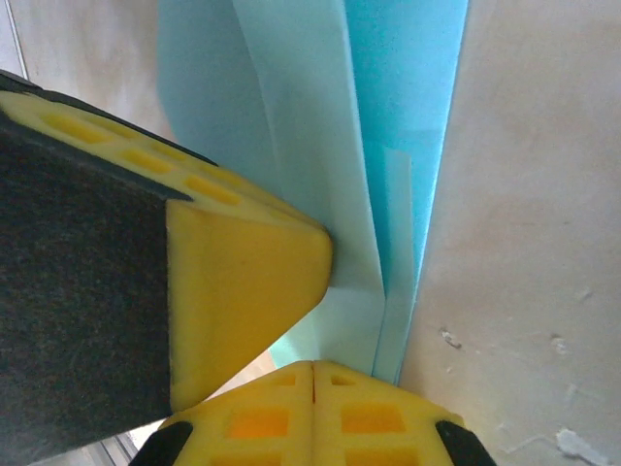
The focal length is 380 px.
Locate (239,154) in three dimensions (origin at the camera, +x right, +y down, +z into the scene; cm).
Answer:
(-1.9, -2.2, 10.3)

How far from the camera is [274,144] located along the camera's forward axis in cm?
9.3

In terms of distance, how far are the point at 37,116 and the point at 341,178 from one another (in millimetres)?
54

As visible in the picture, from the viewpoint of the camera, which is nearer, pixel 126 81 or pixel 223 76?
pixel 223 76

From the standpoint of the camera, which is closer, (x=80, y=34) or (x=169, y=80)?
(x=169, y=80)

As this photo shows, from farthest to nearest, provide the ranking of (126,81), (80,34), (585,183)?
1. (80,34)
2. (126,81)
3. (585,183)

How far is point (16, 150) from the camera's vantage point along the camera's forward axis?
45 mm

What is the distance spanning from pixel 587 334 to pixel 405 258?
30 mm

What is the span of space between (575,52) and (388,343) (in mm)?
58

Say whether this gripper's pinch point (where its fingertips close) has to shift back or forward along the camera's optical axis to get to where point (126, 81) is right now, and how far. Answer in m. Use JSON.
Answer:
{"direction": "forward", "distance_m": 0.050}

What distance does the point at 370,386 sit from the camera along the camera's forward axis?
0.08m

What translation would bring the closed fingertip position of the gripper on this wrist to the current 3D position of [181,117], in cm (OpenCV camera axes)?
(-4.1, -7.3, 2.7)

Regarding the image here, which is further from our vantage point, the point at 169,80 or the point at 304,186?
the point at 169,80

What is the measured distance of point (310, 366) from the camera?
3.38 inches

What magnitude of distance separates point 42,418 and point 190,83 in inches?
3.69

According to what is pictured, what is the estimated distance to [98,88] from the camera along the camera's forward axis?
6.46 inches

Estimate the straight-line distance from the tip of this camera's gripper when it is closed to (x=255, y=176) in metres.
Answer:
0.05

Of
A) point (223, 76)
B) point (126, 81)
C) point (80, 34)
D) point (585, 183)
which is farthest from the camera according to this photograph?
point (80, 34)

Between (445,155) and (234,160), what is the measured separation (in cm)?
6.1

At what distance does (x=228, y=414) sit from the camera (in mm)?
68

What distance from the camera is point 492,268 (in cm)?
6.2

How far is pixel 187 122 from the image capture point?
11.9 centimetres

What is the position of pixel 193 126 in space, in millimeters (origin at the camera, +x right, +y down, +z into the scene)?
(-36, -34, 117)

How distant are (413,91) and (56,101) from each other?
70 millimetres

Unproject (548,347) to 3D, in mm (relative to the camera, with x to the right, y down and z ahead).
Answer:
(36, 17, 58)

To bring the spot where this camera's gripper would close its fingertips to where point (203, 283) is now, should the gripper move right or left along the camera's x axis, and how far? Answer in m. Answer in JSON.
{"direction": "left", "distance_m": 0.017}

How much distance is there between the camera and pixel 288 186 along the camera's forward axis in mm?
92
